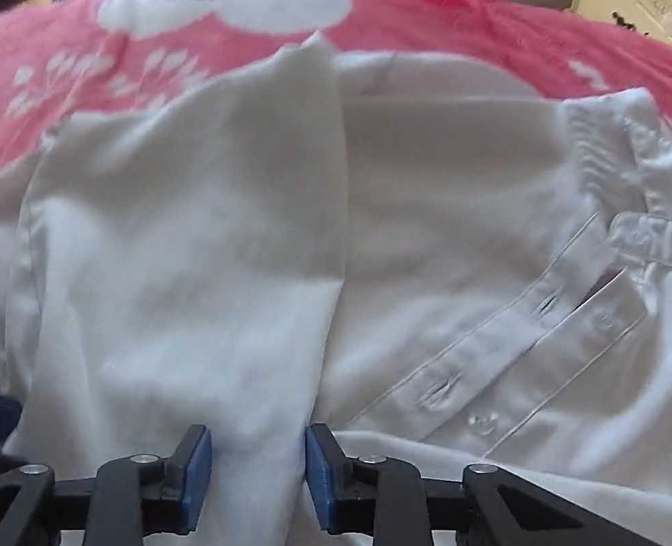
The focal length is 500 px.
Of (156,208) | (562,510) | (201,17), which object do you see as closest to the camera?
(562,510)

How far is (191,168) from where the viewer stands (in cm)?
21.2

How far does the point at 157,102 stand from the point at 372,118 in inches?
4.61

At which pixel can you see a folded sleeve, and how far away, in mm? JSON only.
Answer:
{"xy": [209, 258], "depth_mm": 192}

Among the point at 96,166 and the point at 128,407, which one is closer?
the point at 128,407

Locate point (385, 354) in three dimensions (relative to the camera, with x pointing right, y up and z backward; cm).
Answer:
(1.8, -2.9, -17.8)

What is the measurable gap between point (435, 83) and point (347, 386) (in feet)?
0.506

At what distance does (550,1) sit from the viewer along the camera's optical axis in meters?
1.159

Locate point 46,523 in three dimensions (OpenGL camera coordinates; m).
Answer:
(-0.047, -0.042, -0.066)

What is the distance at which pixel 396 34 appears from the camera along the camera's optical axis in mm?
304

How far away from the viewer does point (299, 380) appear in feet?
0.536

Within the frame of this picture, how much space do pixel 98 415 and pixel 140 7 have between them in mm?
294

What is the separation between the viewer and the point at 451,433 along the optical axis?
0.164 metres

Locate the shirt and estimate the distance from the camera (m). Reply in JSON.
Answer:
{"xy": [399, 271], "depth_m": 0.202}

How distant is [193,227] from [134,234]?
25mm

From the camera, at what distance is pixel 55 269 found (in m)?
0.178

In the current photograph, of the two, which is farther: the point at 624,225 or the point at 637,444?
the point at 624,225

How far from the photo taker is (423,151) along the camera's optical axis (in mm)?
227

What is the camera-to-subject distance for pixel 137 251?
192 mm
